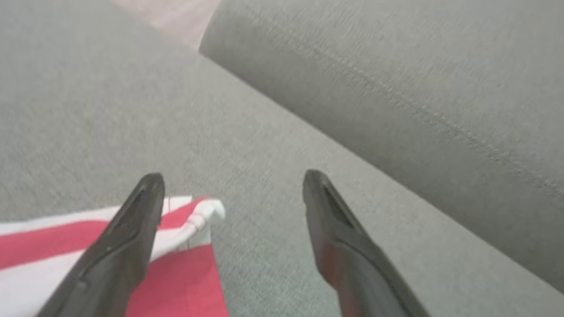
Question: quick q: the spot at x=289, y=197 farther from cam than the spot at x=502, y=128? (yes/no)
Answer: no

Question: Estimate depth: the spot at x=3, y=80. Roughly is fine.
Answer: 214 mm

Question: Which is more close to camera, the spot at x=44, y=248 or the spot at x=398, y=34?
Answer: the spot at x=44, y=248

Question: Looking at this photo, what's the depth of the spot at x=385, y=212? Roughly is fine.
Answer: 227 mm

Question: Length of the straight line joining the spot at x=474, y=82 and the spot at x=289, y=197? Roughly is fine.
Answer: 242 mm

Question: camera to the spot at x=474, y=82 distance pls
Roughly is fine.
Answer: 352 mm

